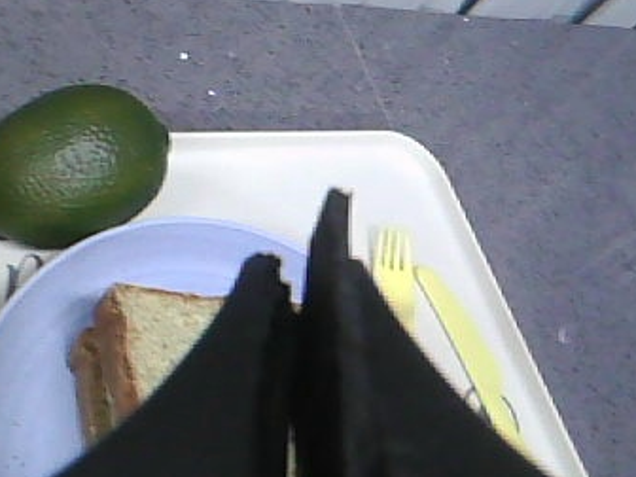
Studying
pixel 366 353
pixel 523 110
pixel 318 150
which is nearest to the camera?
pixel 366 353

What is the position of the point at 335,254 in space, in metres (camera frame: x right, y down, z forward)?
(0.002, 0.002, 0.118)

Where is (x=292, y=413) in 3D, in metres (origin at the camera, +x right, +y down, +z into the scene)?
(-0.003, 0.020, 0.111)

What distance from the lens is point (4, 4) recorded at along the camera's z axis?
1.565ft

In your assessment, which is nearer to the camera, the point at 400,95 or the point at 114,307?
the point at 114,307

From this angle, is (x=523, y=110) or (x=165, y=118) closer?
(x=165, y=118)

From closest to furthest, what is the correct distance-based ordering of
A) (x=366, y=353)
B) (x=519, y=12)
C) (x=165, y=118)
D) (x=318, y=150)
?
(x=366, y=353) < (x=165, y=118) < (x=318, y=150) < (x=519, y=12)

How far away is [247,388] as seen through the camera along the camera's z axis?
88mm

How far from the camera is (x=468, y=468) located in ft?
0.247

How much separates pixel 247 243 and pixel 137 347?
0.116 m

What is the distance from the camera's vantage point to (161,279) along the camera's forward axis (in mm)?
444

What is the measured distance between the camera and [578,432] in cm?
54.2

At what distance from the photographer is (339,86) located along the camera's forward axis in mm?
582

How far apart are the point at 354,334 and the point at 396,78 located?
0.532 meters

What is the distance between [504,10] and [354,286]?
650 mm

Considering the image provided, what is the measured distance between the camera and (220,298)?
39.6cm

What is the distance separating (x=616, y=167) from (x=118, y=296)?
45.2 centimetres

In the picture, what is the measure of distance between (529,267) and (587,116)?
0.183 metres

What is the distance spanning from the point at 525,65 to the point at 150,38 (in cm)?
31.7

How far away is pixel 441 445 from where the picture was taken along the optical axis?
3.09 inches

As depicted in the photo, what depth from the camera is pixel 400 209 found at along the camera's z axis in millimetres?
550

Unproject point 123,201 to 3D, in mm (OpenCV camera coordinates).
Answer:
(-83, -16, 399)

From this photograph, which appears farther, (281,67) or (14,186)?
(281,67)
